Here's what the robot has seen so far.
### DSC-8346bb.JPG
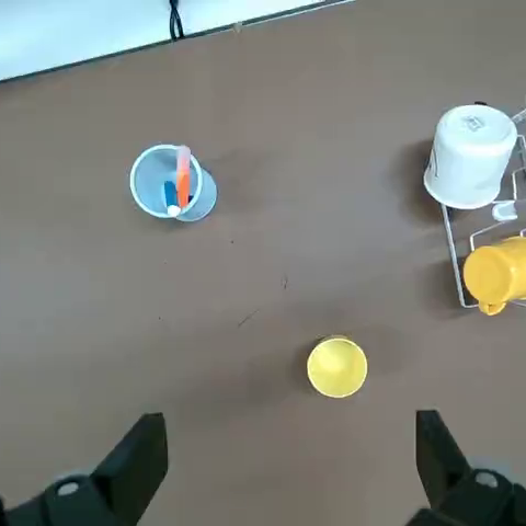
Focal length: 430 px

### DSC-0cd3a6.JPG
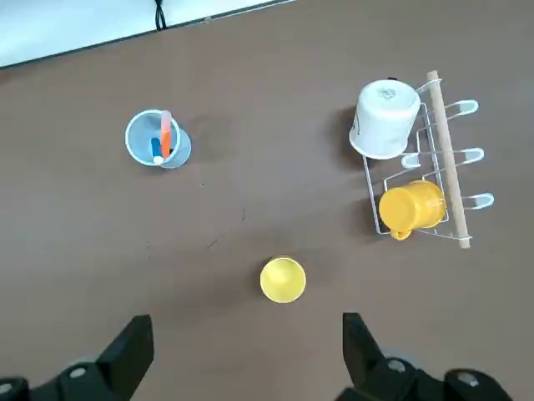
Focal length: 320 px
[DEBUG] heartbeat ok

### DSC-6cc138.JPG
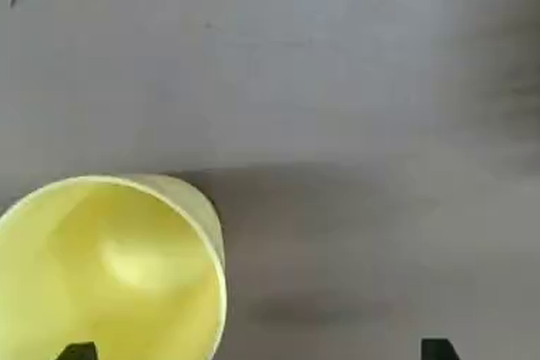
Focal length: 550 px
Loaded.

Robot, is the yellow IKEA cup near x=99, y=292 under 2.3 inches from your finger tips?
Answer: no
